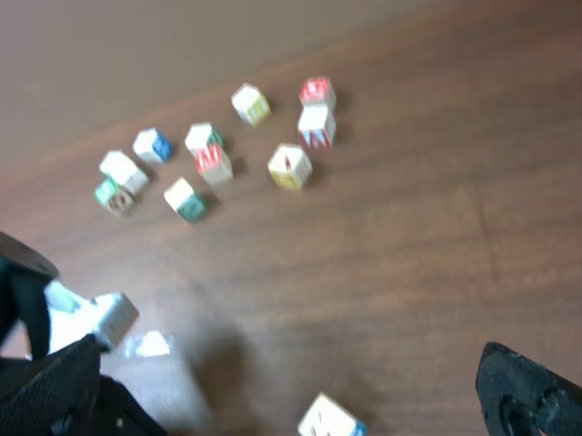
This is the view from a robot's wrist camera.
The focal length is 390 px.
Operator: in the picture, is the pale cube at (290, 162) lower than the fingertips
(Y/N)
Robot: N
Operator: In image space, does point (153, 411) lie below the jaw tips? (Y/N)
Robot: Y
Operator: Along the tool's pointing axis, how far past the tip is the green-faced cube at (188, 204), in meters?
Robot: roughly 0.327m
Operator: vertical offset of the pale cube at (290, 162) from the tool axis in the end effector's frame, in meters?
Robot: down by 0.044m
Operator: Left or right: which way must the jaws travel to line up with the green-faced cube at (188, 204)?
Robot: left
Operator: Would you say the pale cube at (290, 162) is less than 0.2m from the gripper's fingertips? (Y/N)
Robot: N
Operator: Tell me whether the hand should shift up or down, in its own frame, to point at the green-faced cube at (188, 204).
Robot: down
